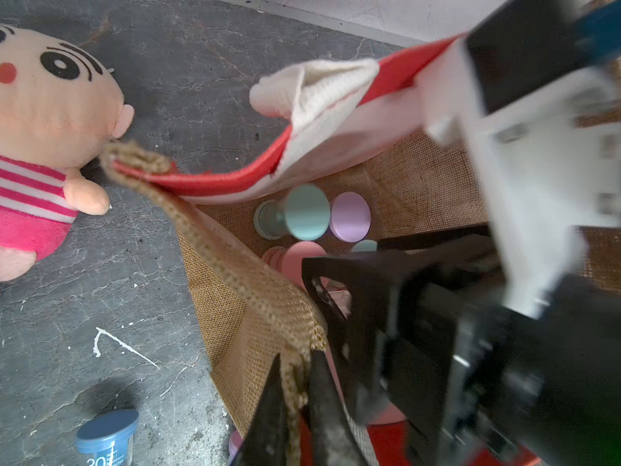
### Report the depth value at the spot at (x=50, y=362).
Around 228 mm.

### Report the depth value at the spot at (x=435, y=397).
Around 89 mm.

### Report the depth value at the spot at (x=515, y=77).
Around 78 mm.

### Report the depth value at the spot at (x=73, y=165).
Around 211 mm.

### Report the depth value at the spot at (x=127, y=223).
Around 260 mm.

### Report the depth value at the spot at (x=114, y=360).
Around 245 mm.

